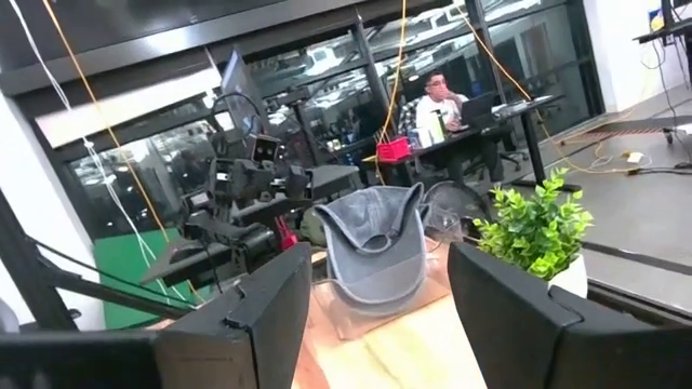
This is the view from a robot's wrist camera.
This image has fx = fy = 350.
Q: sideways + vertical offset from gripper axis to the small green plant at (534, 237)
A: 183 mm to the right and 116 mm down.
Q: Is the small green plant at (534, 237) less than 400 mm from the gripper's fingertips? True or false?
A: True.
